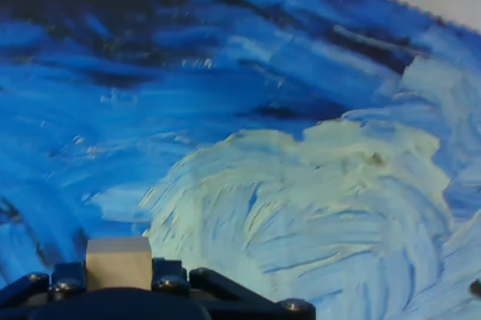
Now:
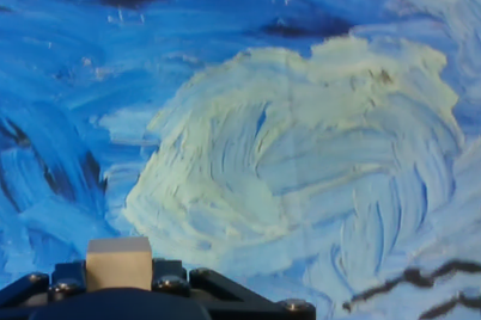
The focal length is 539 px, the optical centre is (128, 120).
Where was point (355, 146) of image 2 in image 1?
[345, 227]
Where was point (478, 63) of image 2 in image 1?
[471, 148]
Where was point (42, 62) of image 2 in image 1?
[35, 141]
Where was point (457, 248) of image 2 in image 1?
out of view
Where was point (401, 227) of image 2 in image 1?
[388, 305]
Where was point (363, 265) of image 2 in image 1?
out of view
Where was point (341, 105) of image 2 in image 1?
[332, 187]
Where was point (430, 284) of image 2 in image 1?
out of view
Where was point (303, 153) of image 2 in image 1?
[293, 233]
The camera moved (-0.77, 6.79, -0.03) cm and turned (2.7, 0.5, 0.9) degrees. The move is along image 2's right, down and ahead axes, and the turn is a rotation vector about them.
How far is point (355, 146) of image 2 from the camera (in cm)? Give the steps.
Same point in image 1: (345, 227)
Lens distortion: small
Corrected for the turn = (345, 227) rotated by (-2.7, -0.5, -0.9) degrees = (344, 250)
Disparity in y = 250 - 146 = 104 px
Pixels from centre = 250 - 120 = 130 px
Depth = (focal length * move down - pixels from centre * move ahead) / disparity = (539 * 6.79 - 130 * (-0.03)) / 104 = (3659.81 - (-3.9)) / 104 = 3663.71 / 104 = 35.2 cm
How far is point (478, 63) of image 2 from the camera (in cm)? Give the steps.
Same point in image 1: (471, 148)
Lens distortion: small
Corrected for the turn = (471, 148) rotated by (-2.7, -0.5, -0.9) degrees = (466, 168)
Disparity in y = 168 - 63 = 105 px
Pixels from centre = 168 - 120 = 48 px
Depth = (focal length * move down - pixels from centre * move ahead) / disparity = (539 * 6.79 - 48 * (-0.03)) / 105 = (3659.81 - (-1.44)) / 105 = 3661.25 / 105 = 34.9 cm
